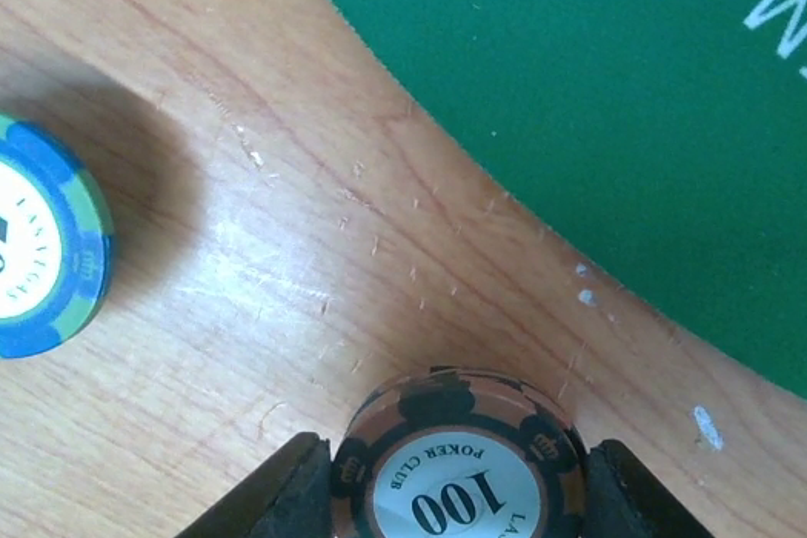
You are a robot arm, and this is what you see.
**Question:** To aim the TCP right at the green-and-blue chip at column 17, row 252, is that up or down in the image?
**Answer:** up

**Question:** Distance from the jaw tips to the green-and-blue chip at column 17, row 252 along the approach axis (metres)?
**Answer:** 0.011

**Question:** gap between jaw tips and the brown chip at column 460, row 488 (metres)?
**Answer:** 0.004

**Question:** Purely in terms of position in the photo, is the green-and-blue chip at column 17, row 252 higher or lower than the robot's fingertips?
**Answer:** higher

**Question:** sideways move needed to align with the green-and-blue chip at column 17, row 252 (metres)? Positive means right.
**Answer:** -0.069

